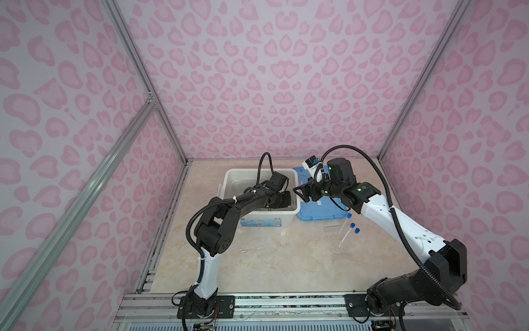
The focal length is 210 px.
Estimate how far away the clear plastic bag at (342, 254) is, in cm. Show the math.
Real size ≈ 9.8 cm
Edges: (330, 254), (353, 254)
Size in pixels = 353 - 330 = 23 px
Depth = focal length × real size / size in pixels = 210 × 9.8 / 23 = 89.5 cm
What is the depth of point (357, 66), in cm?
87.9
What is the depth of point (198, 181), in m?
1.134
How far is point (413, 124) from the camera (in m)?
1.001
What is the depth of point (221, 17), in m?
0.754
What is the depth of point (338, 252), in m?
0.866
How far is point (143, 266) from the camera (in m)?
0.889
